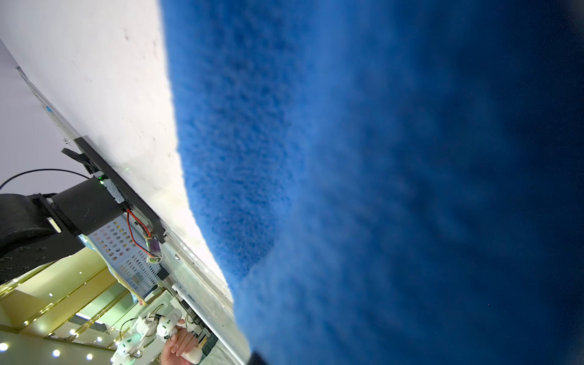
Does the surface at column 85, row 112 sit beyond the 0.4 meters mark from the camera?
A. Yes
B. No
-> B
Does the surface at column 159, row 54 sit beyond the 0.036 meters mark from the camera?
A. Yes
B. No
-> A
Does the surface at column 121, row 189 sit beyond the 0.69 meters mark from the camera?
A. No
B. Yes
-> A
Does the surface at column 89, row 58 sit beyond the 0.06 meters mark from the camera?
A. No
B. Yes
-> B
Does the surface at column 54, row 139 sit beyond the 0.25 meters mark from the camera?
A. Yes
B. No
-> A
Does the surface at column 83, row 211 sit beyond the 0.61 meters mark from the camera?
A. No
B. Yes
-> A
